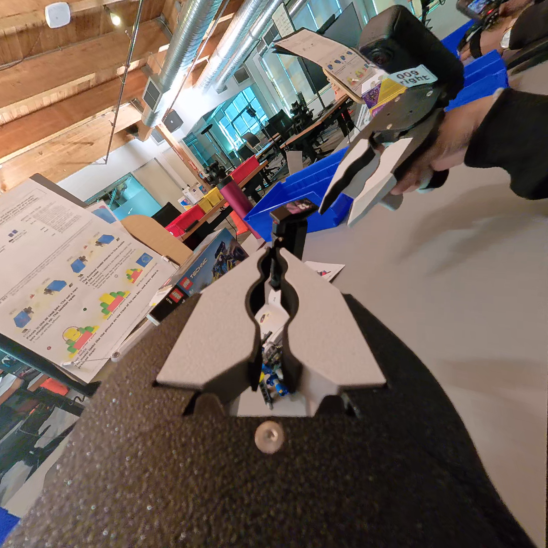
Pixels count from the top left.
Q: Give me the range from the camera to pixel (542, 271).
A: 22.8 centimetres
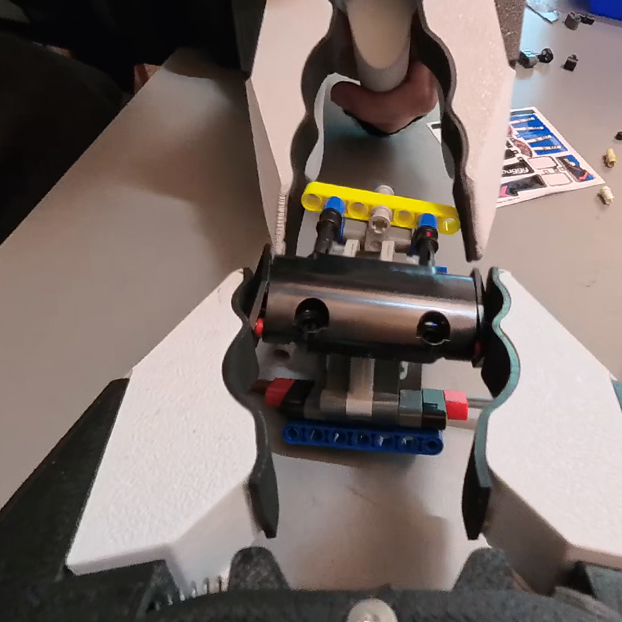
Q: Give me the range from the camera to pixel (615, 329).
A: 19.7 centimetres
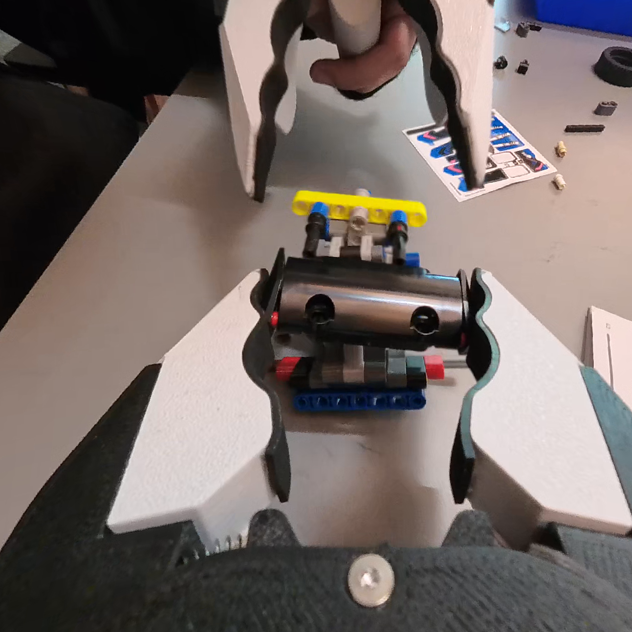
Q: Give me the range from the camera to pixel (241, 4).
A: 14.9 centimetres
